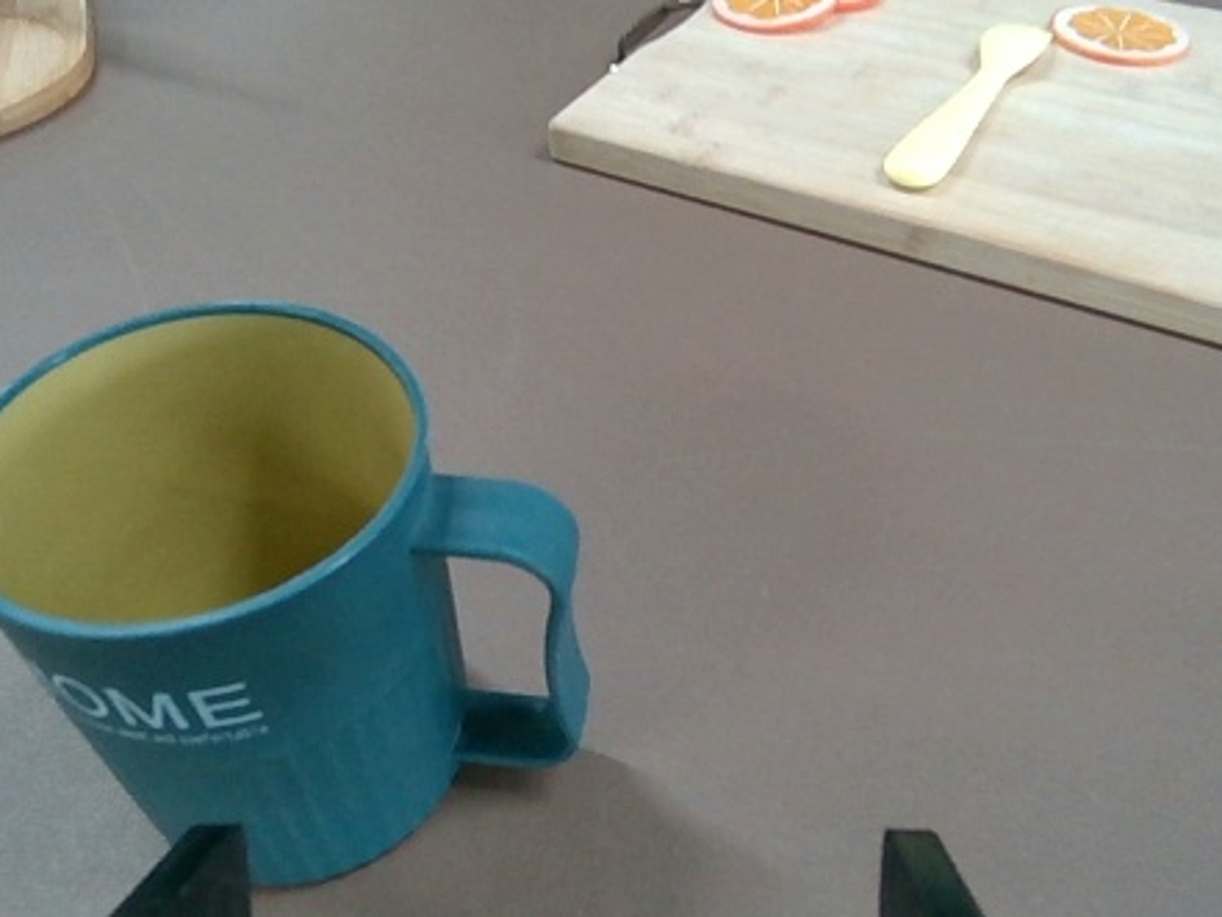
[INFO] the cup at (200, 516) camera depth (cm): 25
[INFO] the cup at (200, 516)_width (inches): 3
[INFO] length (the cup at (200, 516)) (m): 0.12
